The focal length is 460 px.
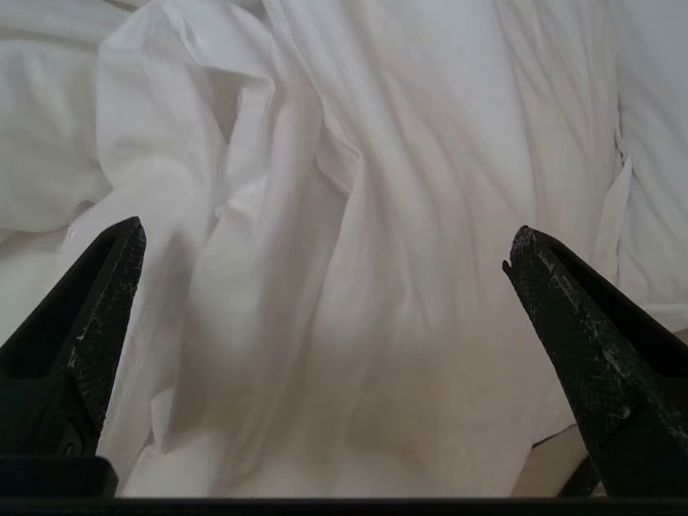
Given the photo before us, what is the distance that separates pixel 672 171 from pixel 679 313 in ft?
0.466

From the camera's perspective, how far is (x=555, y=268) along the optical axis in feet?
0.352

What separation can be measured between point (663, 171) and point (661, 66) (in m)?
0.109

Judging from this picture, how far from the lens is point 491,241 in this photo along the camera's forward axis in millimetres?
168

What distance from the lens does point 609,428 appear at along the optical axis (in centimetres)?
8.6

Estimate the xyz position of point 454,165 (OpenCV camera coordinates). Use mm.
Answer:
(36, -31, 162)

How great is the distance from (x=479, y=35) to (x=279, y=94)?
0.247ft

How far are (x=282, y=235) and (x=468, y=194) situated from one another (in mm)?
67

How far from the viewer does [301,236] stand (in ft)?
0.462

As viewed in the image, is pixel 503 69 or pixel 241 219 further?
pixel 503 69

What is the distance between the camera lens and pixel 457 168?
0.162 m

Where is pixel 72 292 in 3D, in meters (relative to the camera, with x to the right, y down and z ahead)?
(-0.052, 0.007, 0.085)

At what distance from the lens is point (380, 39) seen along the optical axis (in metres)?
0.156

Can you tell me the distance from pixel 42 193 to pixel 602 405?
167 mm

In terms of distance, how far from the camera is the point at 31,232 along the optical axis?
5.94 inches

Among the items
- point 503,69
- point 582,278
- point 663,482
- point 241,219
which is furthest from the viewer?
point 503,69

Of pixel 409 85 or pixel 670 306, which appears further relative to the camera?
pixel 670 306

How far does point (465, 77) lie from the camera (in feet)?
0.546

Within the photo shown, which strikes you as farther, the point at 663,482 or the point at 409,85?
the point at 409,85

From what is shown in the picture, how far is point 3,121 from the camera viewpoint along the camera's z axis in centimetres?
14.2

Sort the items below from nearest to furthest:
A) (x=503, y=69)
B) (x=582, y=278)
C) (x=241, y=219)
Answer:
1. (x=582, y=278)
2. (x=241, y=219)
3. (x=503, y=69)

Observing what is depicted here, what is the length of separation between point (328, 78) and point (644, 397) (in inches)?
4.64

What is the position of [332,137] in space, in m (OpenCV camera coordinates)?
(-0.004, -0.038, 0.148)
